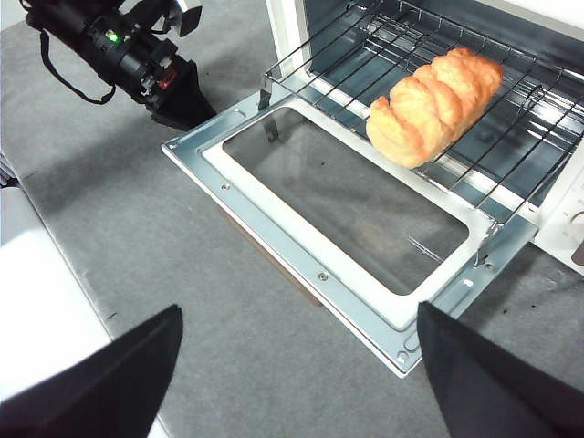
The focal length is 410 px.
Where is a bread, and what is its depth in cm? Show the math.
Pixel: (439, 100)
Edges: (379, 149), (490, 60)
Size in the image = sqrt((490 - 379)^2 + (149 - 60)^2) = 142 px
True size: about 10.2 cm
Depth = focal length * true size / size in the image = 410 * 10.2 / 142 = 29.5 cm
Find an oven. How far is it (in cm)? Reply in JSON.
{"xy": [378, 236], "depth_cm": 37.4}
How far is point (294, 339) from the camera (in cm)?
33.5
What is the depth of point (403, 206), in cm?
38.7
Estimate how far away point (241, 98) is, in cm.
49.4
